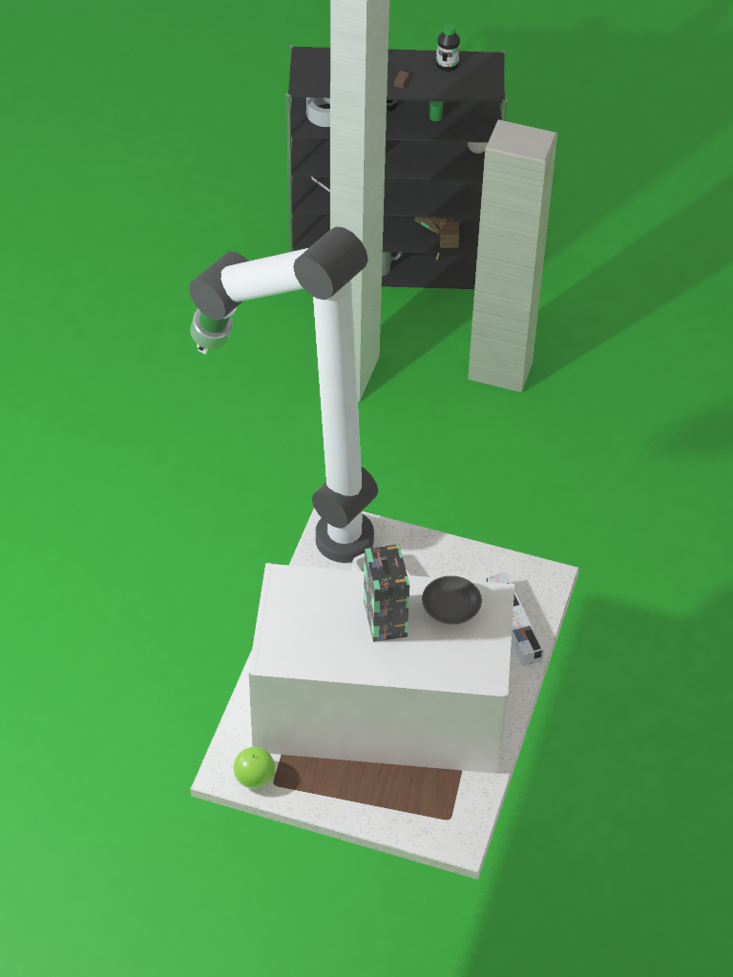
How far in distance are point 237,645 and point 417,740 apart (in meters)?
1.22

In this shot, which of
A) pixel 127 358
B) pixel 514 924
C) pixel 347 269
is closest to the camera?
pixel 347 269

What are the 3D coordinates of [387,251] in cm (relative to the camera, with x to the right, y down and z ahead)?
(5.9, -65.6, 590.9)

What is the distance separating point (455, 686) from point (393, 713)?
0.466 feet

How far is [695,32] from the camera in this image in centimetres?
675.9

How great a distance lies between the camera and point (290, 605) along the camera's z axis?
4061 mm

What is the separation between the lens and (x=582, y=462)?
5.61 meters

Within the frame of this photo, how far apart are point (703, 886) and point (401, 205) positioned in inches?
81.21

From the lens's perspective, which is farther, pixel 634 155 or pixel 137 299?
pixel 634 155

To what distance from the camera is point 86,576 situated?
5.35 metres

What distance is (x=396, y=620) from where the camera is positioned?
3.97 m

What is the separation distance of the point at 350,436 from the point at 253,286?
378mm

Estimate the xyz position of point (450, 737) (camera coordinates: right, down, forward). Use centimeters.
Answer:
(15.9, 47.4, 405.8)

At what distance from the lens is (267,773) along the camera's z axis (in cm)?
406.7

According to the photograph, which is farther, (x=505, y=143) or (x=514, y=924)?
(x=505, y=143)

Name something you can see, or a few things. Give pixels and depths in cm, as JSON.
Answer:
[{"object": "box", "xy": [386, 592], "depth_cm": 389.6}]

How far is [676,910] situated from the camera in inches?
187.92

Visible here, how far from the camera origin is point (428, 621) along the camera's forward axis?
159.10 inches
